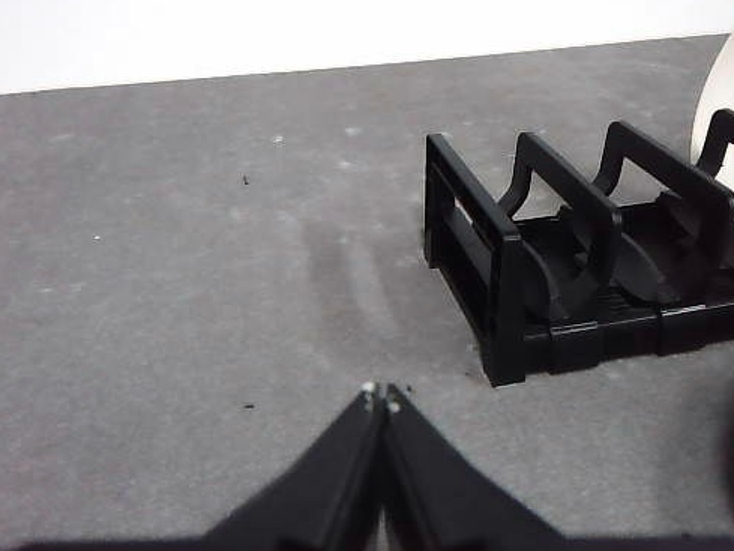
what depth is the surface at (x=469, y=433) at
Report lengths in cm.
28.6 centimeters.

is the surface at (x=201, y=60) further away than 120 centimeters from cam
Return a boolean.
False

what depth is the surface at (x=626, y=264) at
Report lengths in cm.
35.2 centimeters.

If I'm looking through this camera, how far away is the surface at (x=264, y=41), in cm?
74.3 centimeters.

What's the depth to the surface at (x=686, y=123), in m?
0.579 meters.

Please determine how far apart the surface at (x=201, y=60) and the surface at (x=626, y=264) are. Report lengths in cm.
54.9 centimeters.

